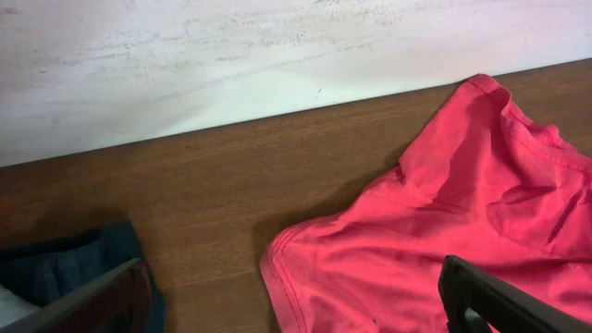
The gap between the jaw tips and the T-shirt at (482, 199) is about 0.259 m.
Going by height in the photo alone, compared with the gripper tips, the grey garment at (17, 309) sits lower.
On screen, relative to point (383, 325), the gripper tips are higher.
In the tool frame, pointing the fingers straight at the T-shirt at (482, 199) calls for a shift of 0.177 m right and 0.080 m down.
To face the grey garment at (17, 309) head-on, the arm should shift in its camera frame down.
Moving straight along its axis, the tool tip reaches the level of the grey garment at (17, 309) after 0.071 m.
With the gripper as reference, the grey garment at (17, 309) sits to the left.
